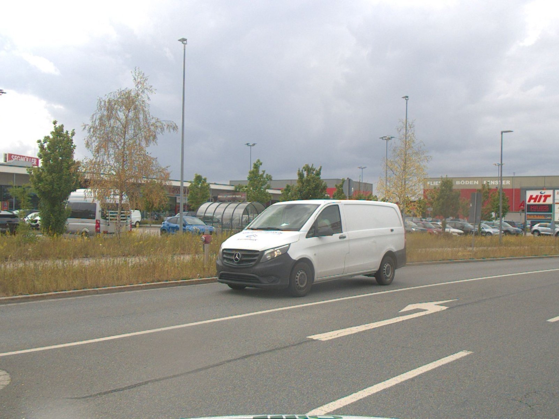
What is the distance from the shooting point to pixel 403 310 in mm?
9181

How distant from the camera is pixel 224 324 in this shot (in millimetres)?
7811

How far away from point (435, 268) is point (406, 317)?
10.0 metres

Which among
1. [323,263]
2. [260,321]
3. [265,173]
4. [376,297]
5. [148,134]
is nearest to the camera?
[260,321]

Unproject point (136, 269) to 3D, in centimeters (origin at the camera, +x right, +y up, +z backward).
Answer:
(-315, -127, -1240)

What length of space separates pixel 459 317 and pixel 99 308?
18.4 ft

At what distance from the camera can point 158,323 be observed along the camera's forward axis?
764 centimetres

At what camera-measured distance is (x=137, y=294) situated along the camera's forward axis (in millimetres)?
10741

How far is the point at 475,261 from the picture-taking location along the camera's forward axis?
22.1 metres

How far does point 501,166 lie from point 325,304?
30.6 m

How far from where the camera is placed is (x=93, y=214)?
88.9 ft

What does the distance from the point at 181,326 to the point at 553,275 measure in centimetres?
1231

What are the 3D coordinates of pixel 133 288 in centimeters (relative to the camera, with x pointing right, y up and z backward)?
(-294, -152, -1136)

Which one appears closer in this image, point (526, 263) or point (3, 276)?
point (3, 276)

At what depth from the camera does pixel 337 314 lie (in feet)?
28.4

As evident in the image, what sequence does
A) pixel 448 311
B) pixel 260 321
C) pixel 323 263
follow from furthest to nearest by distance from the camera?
pixel 323 263 > pixel 448 311 > pixel 260 321

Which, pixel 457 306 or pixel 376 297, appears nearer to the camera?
pixel 457 306

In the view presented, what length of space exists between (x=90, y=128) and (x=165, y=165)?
296cm

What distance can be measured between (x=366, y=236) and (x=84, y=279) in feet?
19.6

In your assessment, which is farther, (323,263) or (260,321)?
(323,263)

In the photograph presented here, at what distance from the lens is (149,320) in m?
7.95

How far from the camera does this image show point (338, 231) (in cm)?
1172

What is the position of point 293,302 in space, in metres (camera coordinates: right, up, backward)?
(0.25, -1.56, -9.92)
